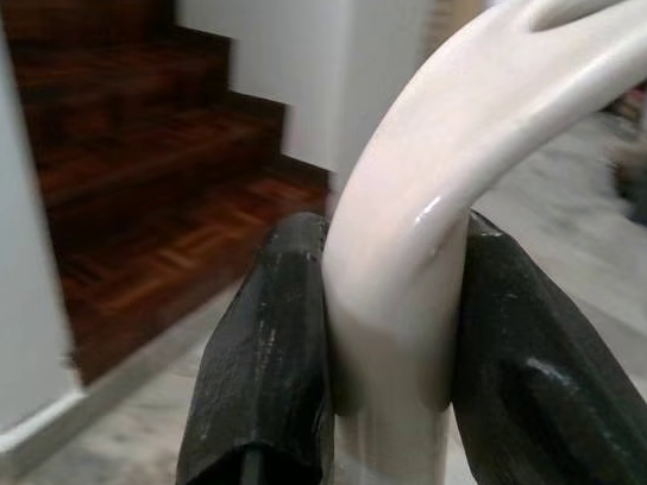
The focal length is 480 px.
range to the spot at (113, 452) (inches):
34
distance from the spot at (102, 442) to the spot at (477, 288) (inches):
39
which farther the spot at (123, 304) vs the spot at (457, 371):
spot at (123, 304)
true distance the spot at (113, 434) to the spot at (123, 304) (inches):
9
